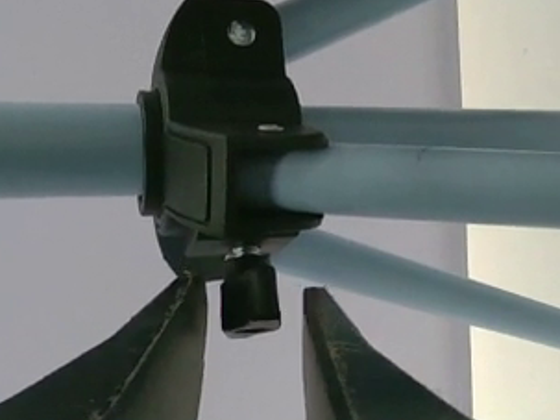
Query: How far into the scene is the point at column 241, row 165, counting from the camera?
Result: 128 mm
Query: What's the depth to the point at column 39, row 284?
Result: 521 mm
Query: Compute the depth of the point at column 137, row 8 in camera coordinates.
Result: 555 mm
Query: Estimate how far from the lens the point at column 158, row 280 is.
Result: 545 mm
